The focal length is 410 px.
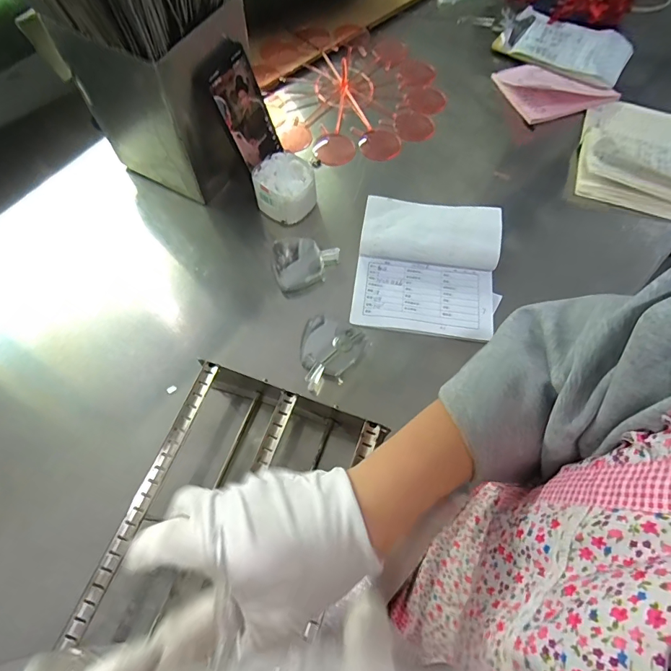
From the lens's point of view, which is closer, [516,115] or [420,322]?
[420,322]

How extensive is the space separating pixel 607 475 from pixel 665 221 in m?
0.55

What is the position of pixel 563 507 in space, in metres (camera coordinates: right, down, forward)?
(0.132, 0.099, 0.235)

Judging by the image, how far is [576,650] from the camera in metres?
0.17

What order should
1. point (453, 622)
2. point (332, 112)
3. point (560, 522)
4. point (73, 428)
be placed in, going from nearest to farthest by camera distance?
point (560, 522) < point (453, 622) < point (73, 428) < point (332, 112)

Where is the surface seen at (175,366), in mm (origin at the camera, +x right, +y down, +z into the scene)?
(-186, 37, 473)

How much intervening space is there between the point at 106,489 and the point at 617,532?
0.46 m

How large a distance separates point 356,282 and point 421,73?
0.46 m

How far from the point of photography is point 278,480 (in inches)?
10.31

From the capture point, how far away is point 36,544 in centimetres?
41.3

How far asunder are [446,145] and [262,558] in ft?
2.21

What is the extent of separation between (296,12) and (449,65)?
28.4cm

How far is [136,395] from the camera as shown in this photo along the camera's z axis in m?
0.47

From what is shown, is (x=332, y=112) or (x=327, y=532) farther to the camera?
(x=332, y=112)

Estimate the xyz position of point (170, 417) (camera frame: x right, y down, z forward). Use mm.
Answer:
(-183, 91, 451)

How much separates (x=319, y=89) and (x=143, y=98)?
13.02 inches

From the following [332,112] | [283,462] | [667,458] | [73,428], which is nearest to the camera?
[667,458]

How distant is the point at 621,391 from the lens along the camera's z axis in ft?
0.73

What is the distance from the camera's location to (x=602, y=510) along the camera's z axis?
211 millimetres

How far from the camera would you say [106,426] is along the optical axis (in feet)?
1.51

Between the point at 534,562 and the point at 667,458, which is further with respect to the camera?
the point at 534,562

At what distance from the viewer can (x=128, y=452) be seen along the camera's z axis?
44.7 centimetres

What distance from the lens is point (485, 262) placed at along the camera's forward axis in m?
0.52
